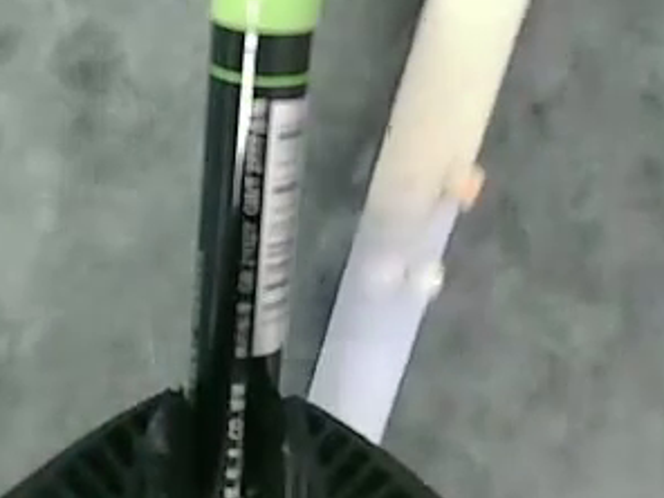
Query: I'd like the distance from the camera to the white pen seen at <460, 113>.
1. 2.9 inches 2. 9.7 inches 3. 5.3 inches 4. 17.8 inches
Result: 3
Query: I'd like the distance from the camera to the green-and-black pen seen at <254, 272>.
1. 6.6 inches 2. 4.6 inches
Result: 2
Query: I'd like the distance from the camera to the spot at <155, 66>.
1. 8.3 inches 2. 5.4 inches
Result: 2
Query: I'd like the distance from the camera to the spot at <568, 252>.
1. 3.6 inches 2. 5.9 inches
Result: 2
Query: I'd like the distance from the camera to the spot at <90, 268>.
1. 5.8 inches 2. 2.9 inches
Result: 1
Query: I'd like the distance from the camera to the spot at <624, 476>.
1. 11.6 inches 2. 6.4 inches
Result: 2
